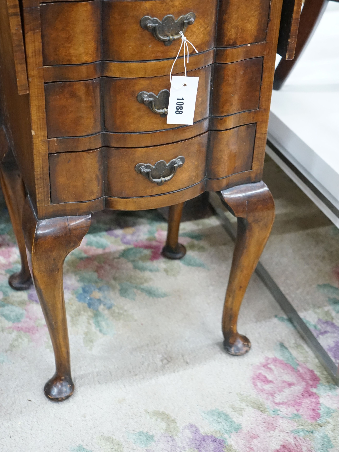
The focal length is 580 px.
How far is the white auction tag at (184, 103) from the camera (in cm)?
93.5
